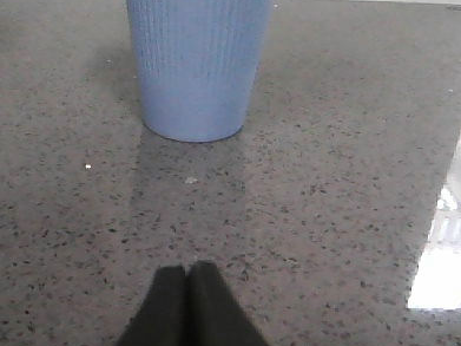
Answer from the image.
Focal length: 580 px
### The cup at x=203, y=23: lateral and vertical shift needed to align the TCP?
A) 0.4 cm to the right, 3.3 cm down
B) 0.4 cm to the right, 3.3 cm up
B) 0.4 cm to the right, 3.3 cm up

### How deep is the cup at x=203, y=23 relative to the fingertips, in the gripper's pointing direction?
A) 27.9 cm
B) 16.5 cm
B) 16.5 cm

